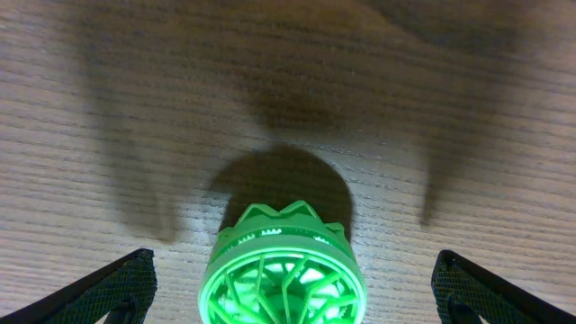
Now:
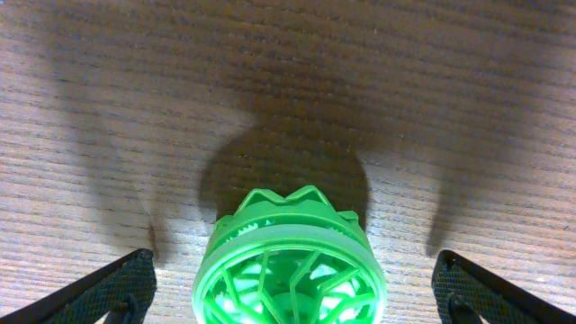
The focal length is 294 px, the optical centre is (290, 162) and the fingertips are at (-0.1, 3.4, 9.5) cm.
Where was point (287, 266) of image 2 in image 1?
[280, 270]
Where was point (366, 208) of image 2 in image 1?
[350, 220]
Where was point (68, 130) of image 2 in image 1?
[92, 132]
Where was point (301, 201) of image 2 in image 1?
[293, 214]
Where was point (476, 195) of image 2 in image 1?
[446, 208]
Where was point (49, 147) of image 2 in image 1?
[74, 147]
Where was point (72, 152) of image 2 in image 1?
[95, 153]
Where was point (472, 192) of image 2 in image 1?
[442, 205]
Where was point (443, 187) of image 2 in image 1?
[418, 201]
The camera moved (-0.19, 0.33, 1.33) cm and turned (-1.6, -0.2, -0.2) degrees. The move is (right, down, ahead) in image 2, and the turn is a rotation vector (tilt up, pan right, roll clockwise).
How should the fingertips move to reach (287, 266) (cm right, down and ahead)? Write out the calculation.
Match in image 1: (280, 270)
Lens distortion: small
Corrected for the turn = (280, 270) rotated by (1.6, 0.2, 0.2) degrees = (281, 261)
Shift in x = 281 − 287 = -6 px, too small to triangulate
Estimated depth ≈ 6.9 cm
Right of the camera = (x − centre x) × depth / focal length = (287 − 290) × 6.9 / 294 = -0.1 cm
Down from the camera = (y − centre y) × depth / focal length = (266 − 162) × 6.9 / 294 = 2.4 cm
From the fingertips = (right, down, depth) − fingertips = (-0.1, 2.4, 6.9) − (-0.1, 3.4, 9.5) = (0.0, -1.0, -2.6) cm
Is that point where the fingertips would close? no
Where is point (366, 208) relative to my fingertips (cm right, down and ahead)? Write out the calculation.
Match in image 1: (350, 220)
Lens distortion: small
Corrected for the turn = (350, 220) rotated by (1.6, 0.2, 0.2) degrees = (351, 212)
Shift in x = 351 − 366 = -15 px
Pixels from centre = 351 − 290 = 61 px
Depth = (focal length × move right − pixels from centre × move ahead) / shift = (294 × (-0.19) − 61 × 1.33) / (-15) = (-55.86 − 81.13) / (-15) = -136.99 / (-15) = 9.1 cm
Right of the camera = (x − centre x) × depth / focal length = (366 − 290) × 9.1 / 294 = 2.4 cm
Down from the camera = (y − centre y) × depth / focal length = (208 − 162) × 9.1 / 294 = 1.4 cm
From the fingertips = (right, down, depth) − fingertips = (2.4, 1.4, 9.1) − (-0.1, 3.4, 9.5) = (2.5, -2.0, -0.4) cm
Is that point where the fingertips would close? no
